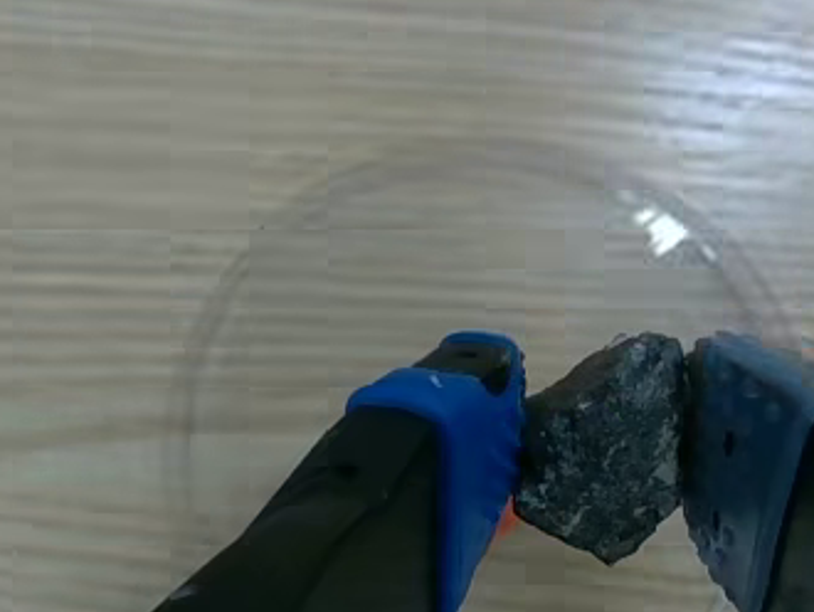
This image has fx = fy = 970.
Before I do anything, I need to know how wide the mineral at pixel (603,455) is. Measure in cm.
Just about 2.2 cm.
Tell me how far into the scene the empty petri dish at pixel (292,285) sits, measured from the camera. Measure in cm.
The empty petri dish at pixel (292,285) sits about 15.2 cm away.
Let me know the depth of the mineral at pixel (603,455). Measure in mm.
Somewhere near 139 mm.
